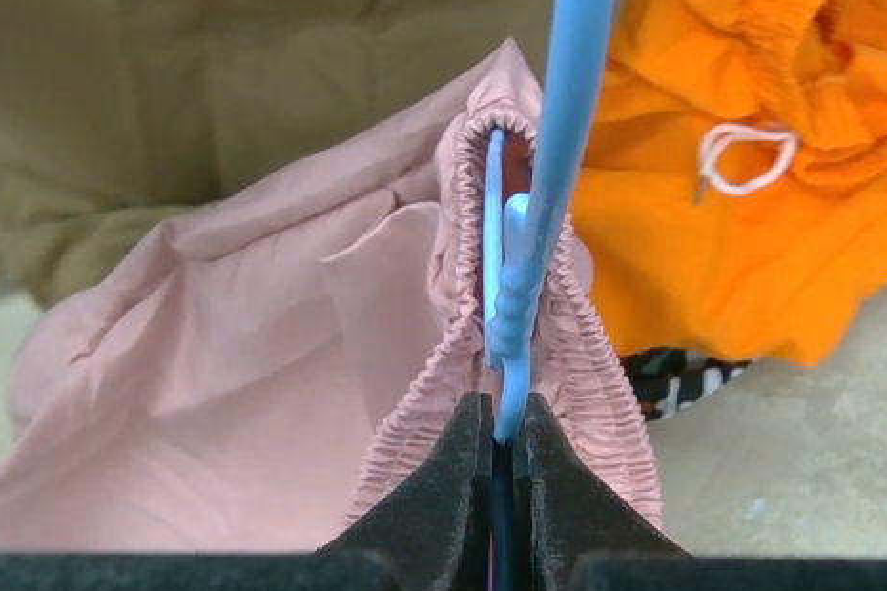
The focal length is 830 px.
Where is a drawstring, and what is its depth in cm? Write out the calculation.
Position in the image: (725, 136)
Edge pixels: (744, 195), (750, 126)
Size in pixels = √((750 - 744)² + (195 - 126)²) = 69 px
Real size ≈ 4.1 cm
Depth = focal length × real size / size in pixels = 830 × 4.1 / 69 = 49.3 cm
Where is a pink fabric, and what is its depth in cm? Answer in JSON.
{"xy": [258, 365], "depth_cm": 42.9}
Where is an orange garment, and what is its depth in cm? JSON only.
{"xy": [769, 37], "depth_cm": 41.8}
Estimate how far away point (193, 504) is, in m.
0.466
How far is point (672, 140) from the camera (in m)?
0.464
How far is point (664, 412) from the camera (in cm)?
48.9
